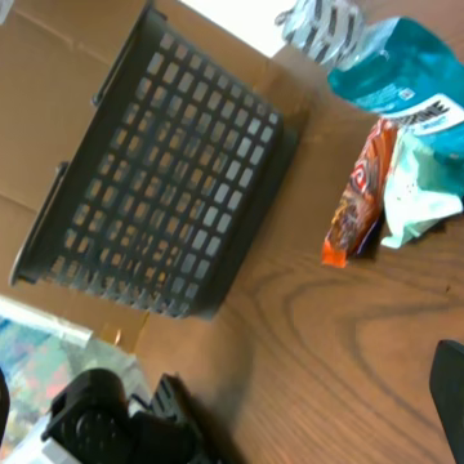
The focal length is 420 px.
the basket_width:
26.4 centimetres
the basket vs the chocolate bar nearer:
the chocolate bar
the basket near (160, 168) → the chocolate bar near (355, 200) length:
26.9 centimetres
